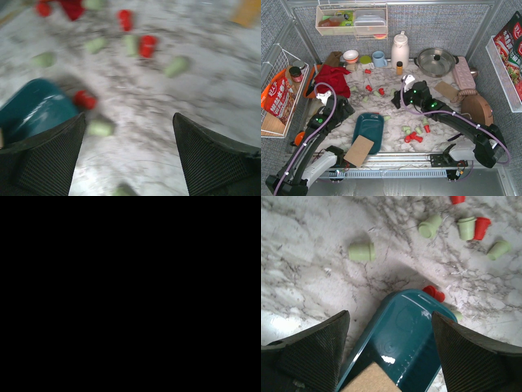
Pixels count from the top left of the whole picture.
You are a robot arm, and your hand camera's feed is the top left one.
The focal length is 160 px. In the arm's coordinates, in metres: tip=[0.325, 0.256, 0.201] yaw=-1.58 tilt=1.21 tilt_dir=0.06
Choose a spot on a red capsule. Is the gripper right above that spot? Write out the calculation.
Red capsule: pixel (85, 99)
Where the gripper would land: (144, 137)
Offset right in the picture ≈ -0.122 m
Offset up in the picture ≈ 0.076 m
Picture right, in the arm's axes = (cos(yaw), sin(yaw)) = (cos(-1.58), sin(-1.58)) = (-0.009, -1.000)
Picture up, in the arm's axes = (-sin(yaw), cos(yaw)) = (1.000, -0.009)
Move = offset right * picture right + offset up * picture up = -0.122 * (-0.009, -1.000) + 0.076 * (1.000, -0.009) = (0.077, 0.121) m
Goal = tip + move = (0.325, 0.256) + (0.077, 0.121) = (0.402, 0.377) m
Distance to move = sqrt(0.077^2 + 0.121^2) = 0.143 m
Lined up (within 0.02 m)? 0.143 >= 0.02, so no
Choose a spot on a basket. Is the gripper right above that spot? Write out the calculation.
Basket: pixel (32, 110)
Where the gripper would land: (144, 137)
Offset right in the picture ≈ -0.263 m
Offset up in the picture ≈ 0.066 m
Picture right, in the arm's axes = (cos(yaw), sin(yaw)) = (cos(-1.58), sin(-1.58)) = (-0.009, -1.000)
Picture up, in the arm's axes = (-sin(yaw), cos(yaw)) = (1.000, -0.009)
Move = offset right * picture right + offset up * picture up = -0.263 * (-0.009, -1.000) + 0.066 * (1.000, -0.009) = (0.068, 0.262) m
Goal = tip + move = (0.325, 0.256) + (0.068, 0.262) = (0.393, 0.518) m
Distance to move = sqrt(0.068^2 + 0.262^2) = 0.271 m
Lined up (within 0.02 m)? 0.271 >= 0.02, so no
